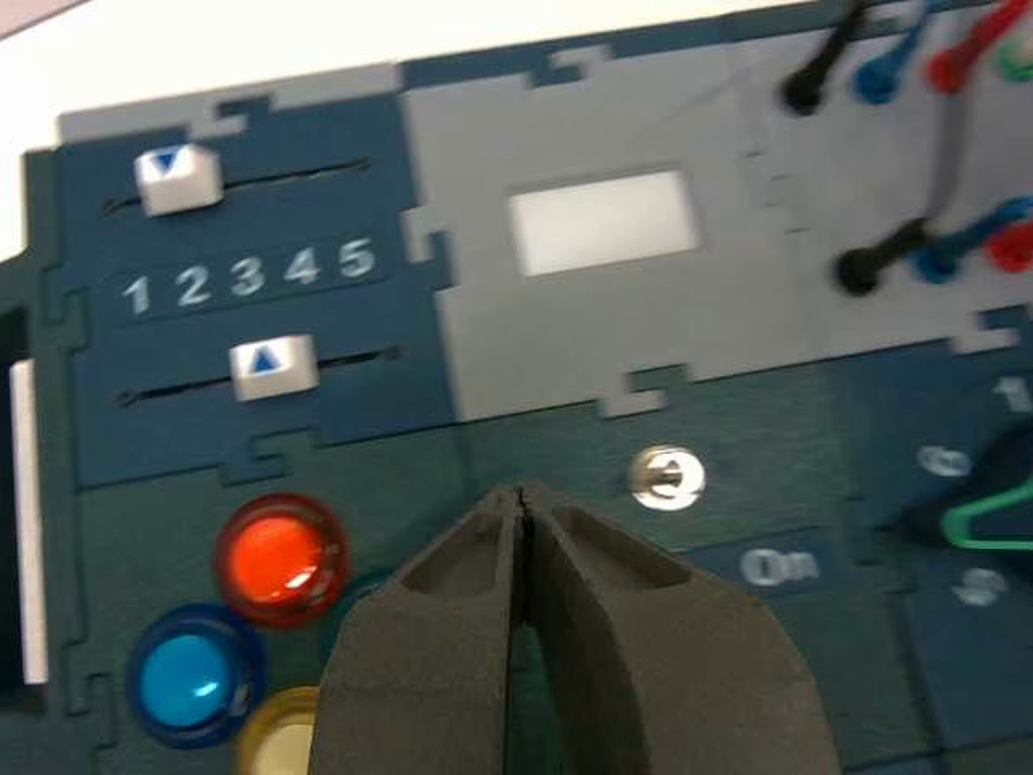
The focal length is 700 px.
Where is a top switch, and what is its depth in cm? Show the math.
Position in the image: (667, 475)
Edge pixels: (628, 478), (704, 478)
Size in the image = 704 − 628 = 76 px
Real size ≈ 2.0 cm
Distance = focal length × real size / size in the image = 700 × 2.0 / 76 = 18.4 cm
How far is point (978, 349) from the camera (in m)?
0.19
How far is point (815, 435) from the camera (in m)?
0.18
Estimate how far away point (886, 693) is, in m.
0.17
